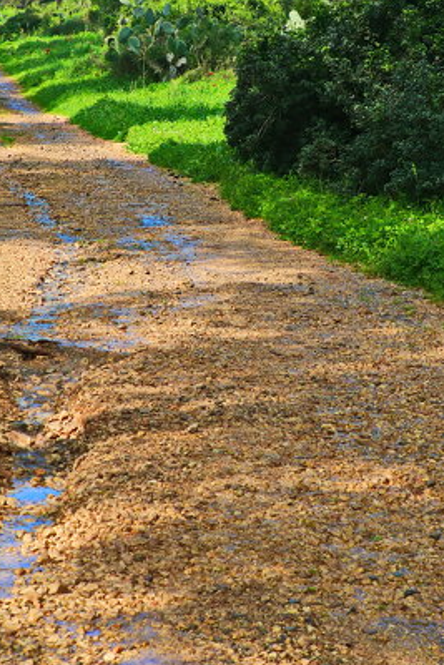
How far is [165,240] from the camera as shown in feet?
38.9

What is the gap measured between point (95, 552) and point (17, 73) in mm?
34696

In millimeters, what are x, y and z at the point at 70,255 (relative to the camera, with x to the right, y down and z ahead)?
(-1459, -746, 11220)

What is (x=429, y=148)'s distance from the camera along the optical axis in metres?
12.6

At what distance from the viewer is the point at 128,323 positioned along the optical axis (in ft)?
28.0

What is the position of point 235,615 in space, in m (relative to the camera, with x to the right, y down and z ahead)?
(0.05, 1.03, 4.29)

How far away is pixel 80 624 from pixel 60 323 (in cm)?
457

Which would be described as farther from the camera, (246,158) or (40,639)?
(246,158)

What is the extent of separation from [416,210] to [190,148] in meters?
6.01

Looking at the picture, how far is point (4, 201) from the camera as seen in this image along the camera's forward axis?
14407 mm

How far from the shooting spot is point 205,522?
5103mm

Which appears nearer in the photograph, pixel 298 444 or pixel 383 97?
pixel 298 444

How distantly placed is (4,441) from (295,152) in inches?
379

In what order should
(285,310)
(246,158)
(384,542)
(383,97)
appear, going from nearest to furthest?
(384,542) → (285,310) → (383,97) → (246,158)

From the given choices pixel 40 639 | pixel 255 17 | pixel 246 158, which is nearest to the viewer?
pixel 40 639

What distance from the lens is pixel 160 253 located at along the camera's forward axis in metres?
11.1

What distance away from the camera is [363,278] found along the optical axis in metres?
10.3

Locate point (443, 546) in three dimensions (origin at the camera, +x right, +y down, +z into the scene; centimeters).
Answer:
(93, 90, 497)

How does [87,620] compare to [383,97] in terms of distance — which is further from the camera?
[383,97]

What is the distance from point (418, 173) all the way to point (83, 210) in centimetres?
396

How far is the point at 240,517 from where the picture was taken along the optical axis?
5.16 metres

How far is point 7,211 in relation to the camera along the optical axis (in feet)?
45.0

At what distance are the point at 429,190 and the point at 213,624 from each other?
9005 mm
